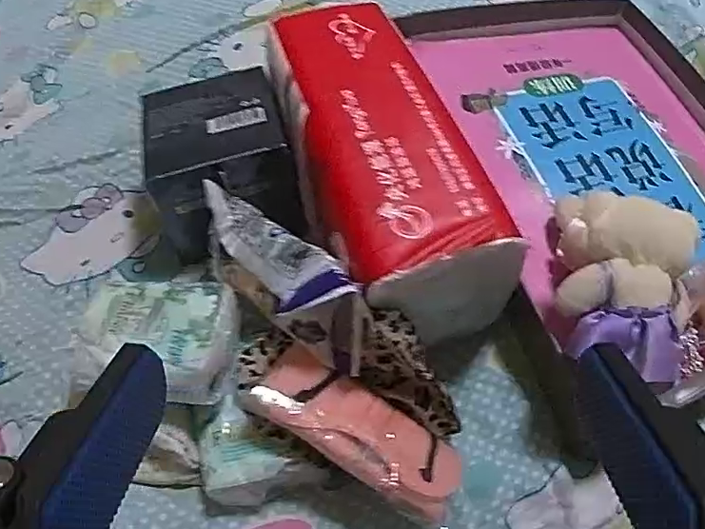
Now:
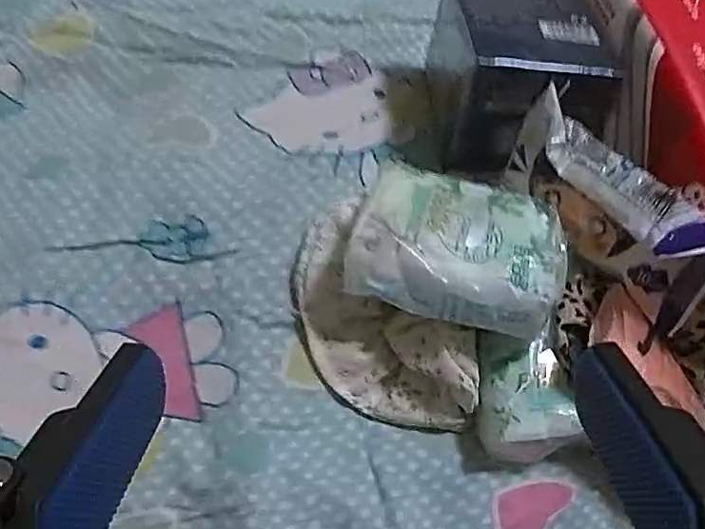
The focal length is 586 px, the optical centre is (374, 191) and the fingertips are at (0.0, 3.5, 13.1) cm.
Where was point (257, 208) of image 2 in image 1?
[32, 337]
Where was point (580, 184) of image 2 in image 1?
[243, 260]
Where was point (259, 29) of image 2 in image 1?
[33, 187]
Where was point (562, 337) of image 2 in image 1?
[242, 396]
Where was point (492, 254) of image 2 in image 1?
[157, 342]
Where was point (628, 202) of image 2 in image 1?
[271, 267]
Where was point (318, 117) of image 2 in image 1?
[77, 249]
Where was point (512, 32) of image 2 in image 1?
[180, 140]
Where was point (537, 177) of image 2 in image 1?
[221, 260]
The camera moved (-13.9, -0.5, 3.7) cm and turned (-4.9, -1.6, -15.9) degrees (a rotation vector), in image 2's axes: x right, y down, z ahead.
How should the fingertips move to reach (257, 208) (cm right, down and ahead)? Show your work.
Match in image 1: (32, 337)
Lens distortion: too large to triangulate
Estimated depth ≈ 24.4 cm
Right of the camera = (x - centre x) · depth / focal length = (257 - 374) · 24.4 / 586 = -4.9 cm
Down from the camera = (y - centre y) · depth / focal length = (208 - 191) · 24.4 / 586 = 0.7 cm
Offset = (right, down, depth) - fingertips = (-4.9, 0.7, 24.4) - (0.0, 3.5, 13.1) = (-4.9, -2.8, 11.3) cm
Is that point where the fingertips would close? no
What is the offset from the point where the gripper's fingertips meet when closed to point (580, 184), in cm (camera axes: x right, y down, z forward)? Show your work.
Match in image 1: (243, 260)
Lens distortion: small
With the camera's turn undone = (243, 260) rotated by (4.9, 1.6, 15.9) degrees = (253, 174)
Disparity in x = 253 - 580 = -327 px
Pixels from centre = 253 - 374 = -121 px
Depth = (focal length · move right - pixels from centre · move ahead) / disparity = (586 · (-13.9) - (-121) · 3.7) / (-327) = (-8145.4 - (-447.7)) / (-327) = -7697.7 / (-327) = 23.5 cm
Right of the camera ≈ 8.6 cm
Down from the camera ≈ -0.3 cm
Offset = (right, down, depth) - fingertips = (8.6, -0.3, 23.5) - (0.0, 3.5, 13.1) = (8.6, -3.8, 10.4) cm
Is that point where the fingertips would close? no
